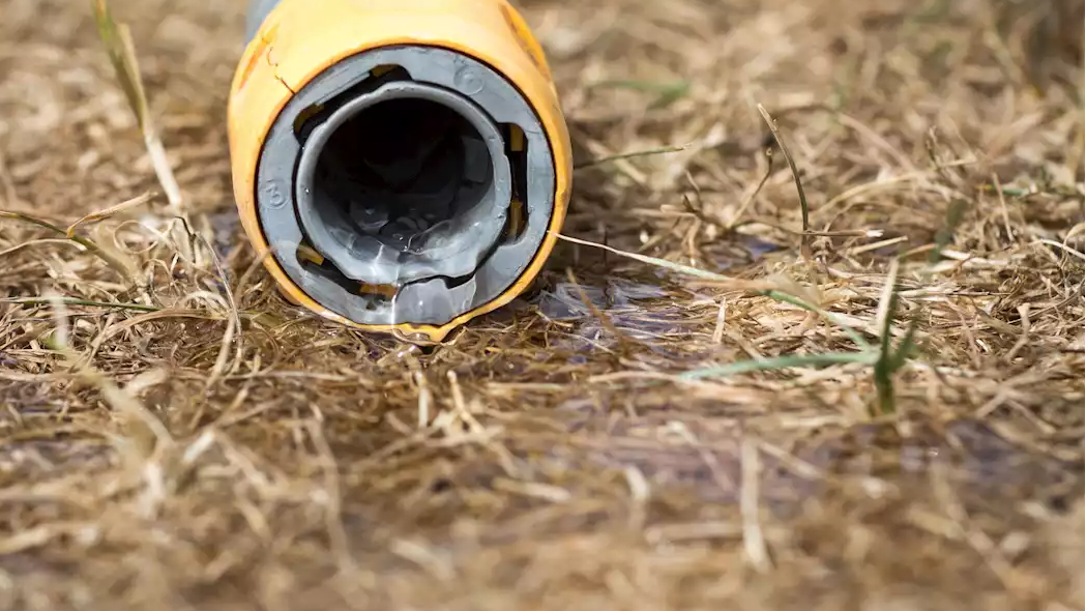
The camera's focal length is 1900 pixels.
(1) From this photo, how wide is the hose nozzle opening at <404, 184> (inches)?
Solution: 0.8in.
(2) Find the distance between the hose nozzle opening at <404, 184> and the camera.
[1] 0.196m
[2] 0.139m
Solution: 1
